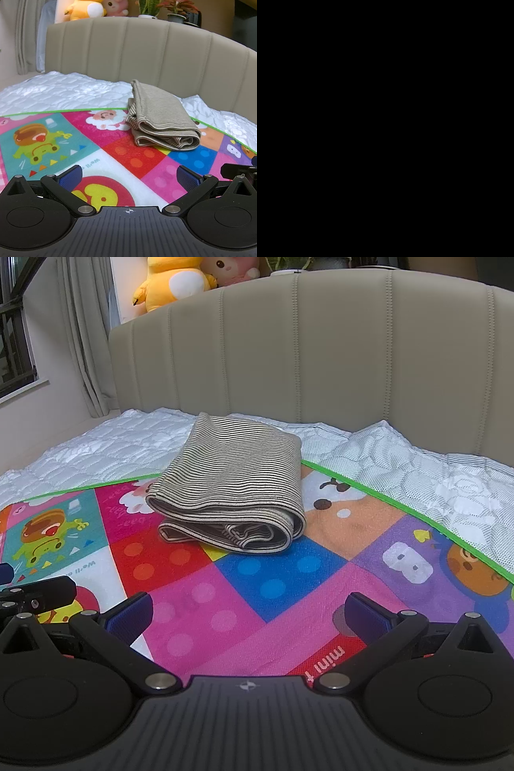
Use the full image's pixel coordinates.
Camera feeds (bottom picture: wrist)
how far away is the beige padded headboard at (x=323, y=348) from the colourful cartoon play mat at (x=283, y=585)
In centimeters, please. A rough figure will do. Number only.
44
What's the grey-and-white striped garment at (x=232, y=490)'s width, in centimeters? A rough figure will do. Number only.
15
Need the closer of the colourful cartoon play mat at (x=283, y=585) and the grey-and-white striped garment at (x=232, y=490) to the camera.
colourful cartoon play mat
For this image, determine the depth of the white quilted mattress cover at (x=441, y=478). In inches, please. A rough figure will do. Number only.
14
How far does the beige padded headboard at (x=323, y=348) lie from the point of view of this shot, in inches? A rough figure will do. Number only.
18
